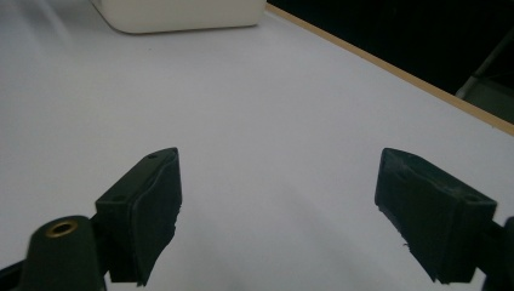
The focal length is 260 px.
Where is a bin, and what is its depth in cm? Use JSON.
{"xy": [182, 13], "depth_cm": 35.4}
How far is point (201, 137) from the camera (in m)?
0.219
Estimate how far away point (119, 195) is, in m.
0.065
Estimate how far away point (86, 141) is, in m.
0.194
